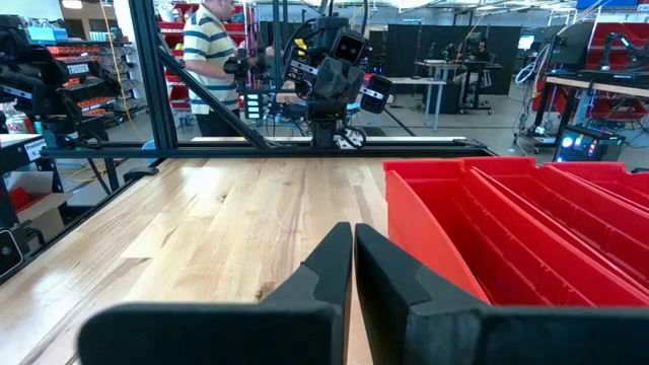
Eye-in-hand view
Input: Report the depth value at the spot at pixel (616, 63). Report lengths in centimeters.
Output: approximately 335.5 cm
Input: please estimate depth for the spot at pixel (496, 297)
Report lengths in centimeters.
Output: approximately 32.0 cm
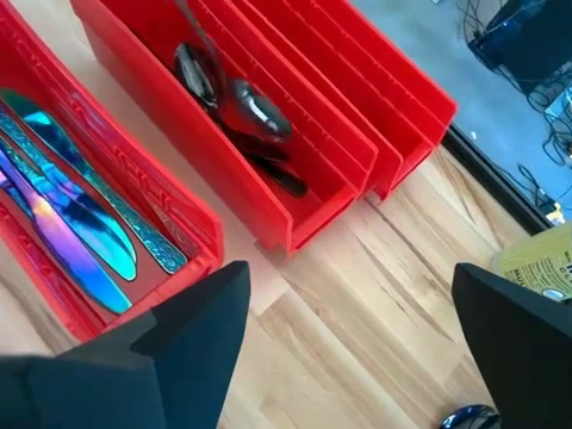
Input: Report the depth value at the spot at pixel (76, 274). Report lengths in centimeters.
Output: approximately 31.1 cm
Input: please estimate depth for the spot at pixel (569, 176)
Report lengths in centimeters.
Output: approximately 201.8 cm
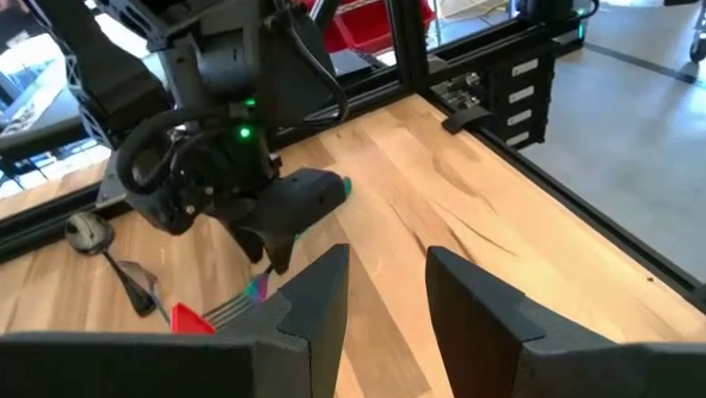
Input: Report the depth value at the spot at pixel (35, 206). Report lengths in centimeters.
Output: approximately 51.3 cm
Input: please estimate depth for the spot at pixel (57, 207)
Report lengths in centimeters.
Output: approximately 50.8 cm
